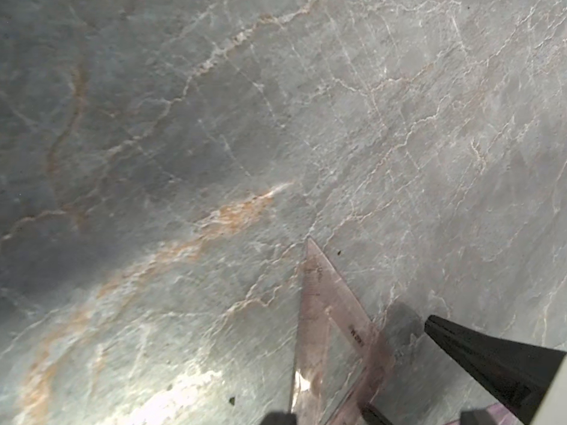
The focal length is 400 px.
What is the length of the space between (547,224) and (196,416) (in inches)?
10.62

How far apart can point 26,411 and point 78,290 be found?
0.033m

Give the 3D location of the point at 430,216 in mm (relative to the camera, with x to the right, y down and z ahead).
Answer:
(81, 2, 210)

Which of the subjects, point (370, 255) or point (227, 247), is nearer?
point (227, 247)

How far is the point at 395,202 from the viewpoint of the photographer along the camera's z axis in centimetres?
19.6

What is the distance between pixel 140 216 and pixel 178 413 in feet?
0.219

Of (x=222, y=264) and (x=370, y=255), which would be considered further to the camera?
(x=370, y=255)

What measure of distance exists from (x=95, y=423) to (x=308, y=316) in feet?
0.259

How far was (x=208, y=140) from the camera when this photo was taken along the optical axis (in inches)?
5.85

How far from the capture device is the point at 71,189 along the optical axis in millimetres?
132

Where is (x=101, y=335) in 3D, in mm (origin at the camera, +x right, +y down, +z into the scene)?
(-53, 35, 140)

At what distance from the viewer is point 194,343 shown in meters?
0.154

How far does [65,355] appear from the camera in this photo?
136 millimetres

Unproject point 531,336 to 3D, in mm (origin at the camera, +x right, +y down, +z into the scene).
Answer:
(192, 91, 283)

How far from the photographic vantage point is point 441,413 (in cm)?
23.3

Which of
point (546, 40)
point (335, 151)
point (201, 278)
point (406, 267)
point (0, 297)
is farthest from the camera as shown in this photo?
point (546, 40)

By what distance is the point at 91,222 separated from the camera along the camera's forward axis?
0.135 meters

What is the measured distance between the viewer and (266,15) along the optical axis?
153 mm

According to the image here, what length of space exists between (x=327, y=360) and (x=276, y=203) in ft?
0.240

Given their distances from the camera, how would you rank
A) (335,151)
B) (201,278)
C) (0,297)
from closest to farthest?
(0,297)
(201,278)
(335,151)

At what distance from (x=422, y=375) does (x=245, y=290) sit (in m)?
0.124

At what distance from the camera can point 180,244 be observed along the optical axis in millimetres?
148

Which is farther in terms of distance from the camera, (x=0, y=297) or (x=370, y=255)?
(x=370, y=255)
